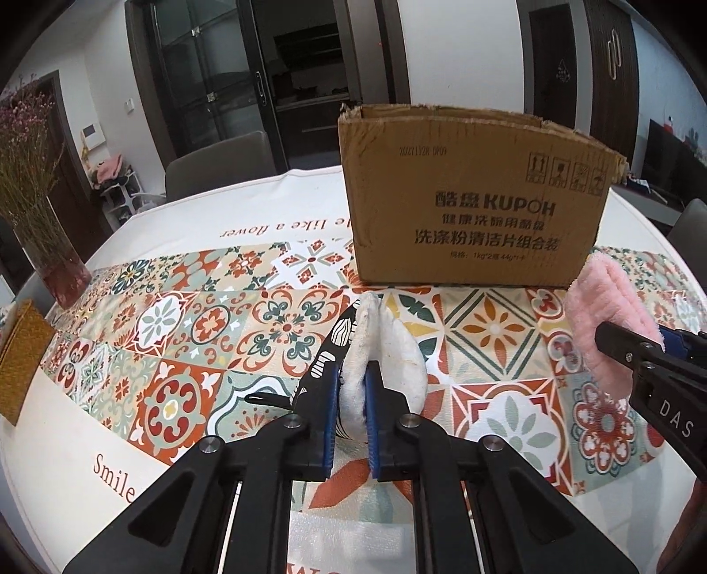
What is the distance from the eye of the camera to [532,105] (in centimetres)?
208.2

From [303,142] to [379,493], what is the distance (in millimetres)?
3506

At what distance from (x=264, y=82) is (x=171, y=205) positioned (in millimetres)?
988

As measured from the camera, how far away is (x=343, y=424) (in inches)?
4.47

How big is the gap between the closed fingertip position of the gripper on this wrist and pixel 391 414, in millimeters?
52

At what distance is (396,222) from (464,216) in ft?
0.177

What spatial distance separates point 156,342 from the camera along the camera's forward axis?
0.815 feet

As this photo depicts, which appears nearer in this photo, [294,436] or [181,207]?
[294,436]

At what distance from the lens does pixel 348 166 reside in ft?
0.578

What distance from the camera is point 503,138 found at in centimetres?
13.8

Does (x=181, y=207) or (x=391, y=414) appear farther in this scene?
(x=181, y=207)

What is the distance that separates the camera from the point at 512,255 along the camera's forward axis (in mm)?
203

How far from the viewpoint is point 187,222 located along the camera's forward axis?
479mm

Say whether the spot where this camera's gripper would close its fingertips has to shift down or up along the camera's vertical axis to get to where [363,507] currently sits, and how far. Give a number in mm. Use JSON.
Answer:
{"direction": "down", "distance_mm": 90}

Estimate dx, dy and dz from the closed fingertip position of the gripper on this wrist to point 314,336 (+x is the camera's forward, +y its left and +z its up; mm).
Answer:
(97, 30, 5)

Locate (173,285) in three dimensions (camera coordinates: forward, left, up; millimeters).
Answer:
(317, 244, 21)

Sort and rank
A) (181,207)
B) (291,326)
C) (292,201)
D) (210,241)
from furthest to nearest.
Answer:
(181,207)
(292,201)
(210,241)
(291,326)

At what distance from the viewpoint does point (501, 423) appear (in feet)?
0.492

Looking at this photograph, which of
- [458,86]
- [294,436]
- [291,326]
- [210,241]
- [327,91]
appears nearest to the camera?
[294,436]

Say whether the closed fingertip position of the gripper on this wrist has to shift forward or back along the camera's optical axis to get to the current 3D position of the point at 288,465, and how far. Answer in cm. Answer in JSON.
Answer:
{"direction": "back", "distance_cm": 6.9}

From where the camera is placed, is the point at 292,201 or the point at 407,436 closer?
the point at 407,436

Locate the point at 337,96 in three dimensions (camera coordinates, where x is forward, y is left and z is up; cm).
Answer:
(245.0, 14.3, 231.6)

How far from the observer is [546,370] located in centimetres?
16.8

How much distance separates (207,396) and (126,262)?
442mm

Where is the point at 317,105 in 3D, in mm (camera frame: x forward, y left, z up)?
(2565, 380, 2280)

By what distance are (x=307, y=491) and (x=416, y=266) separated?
0.196 metres

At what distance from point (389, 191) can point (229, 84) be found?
5.230 ft
